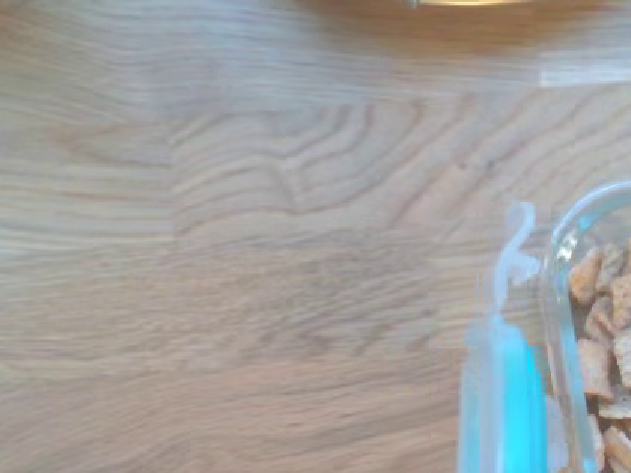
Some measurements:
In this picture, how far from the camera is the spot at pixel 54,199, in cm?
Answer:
The camera is separated from the spot at pixel 54,199 by 36 centimeters.
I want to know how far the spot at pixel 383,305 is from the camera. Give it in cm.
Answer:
The distance from the camera to the spot at pixel 383,305 is 35 centimeters.
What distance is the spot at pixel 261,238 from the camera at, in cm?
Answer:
The range from the camera to the spot at pixel 261,238 is 36 centimeters.
